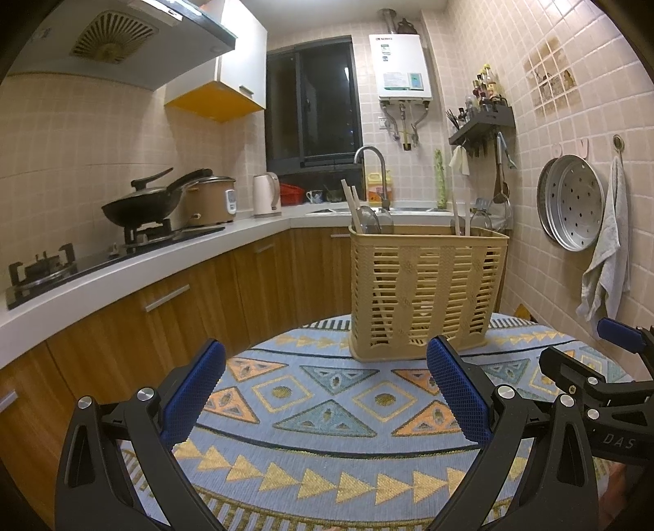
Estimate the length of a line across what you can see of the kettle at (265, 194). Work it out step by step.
Actual size: about 15.2 cm
Opposite edges: (252, 195), (280, 194)
Apparent size = sqrt((280 - 252)^2 + (195 - 194)^2) = 28 px
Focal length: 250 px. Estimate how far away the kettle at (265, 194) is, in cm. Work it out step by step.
Depth = focal length * actual size / apparent size = 250 * 15.2 / 28 = 135.7 cm
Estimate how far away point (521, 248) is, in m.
0.828
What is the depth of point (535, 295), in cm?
71.0
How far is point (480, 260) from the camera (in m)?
0.243
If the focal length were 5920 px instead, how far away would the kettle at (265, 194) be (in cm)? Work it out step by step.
Depth = focal length * actual size / apparent size = 5920 * 15.2 / 28 = 3213.7 cm
